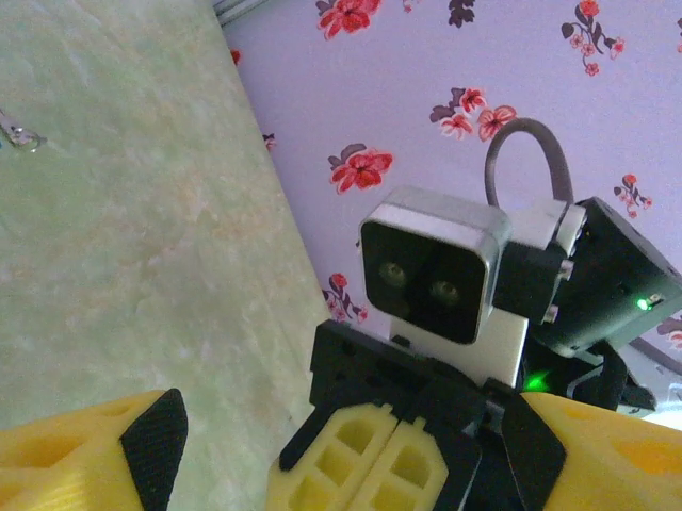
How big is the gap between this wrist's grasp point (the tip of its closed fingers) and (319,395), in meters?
0.090

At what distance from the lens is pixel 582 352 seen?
19.8 cm

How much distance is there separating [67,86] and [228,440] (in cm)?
31.5

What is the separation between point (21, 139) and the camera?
0.884 ft

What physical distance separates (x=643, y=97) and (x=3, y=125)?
80.9 centimetres

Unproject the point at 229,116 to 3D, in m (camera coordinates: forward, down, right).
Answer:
(0.625, -0.208, -0.167)

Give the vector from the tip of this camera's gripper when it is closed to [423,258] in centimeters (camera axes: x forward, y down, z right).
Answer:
(2.9, -2.9, 2.3)

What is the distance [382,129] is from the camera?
0.741 meters

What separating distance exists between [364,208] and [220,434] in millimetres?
496

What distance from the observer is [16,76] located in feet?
0.935

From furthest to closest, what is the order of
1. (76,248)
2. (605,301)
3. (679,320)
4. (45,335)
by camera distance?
(679,320) > (76,248) > (45,335) > (605,301)

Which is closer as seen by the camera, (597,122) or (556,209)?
(556,209)

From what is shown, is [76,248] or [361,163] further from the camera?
[361,163]

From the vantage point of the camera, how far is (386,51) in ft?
2.387

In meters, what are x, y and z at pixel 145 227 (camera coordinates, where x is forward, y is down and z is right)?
(0.354, -0.024, -0.166)

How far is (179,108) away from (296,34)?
0.371 metres

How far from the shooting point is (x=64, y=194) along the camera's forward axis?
0.286m

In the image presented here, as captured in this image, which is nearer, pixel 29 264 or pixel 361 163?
pixel 29 264

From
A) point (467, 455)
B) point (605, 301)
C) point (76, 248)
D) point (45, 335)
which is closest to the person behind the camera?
point (467, 455)

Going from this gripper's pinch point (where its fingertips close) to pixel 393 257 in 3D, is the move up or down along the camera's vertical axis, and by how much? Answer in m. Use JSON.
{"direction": "up", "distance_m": 0.029}

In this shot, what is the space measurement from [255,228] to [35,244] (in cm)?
32.2

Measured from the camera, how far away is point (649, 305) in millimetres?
178

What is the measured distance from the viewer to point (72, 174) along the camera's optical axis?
30.0 cm

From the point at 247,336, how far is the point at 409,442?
342 mm

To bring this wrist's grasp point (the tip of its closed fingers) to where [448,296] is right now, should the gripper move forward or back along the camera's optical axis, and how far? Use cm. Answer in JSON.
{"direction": "forward", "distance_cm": 3.3}

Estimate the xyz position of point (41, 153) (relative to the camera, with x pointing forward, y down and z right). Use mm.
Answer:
(280, -69, -203)

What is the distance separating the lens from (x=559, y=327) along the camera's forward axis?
0.194 metres
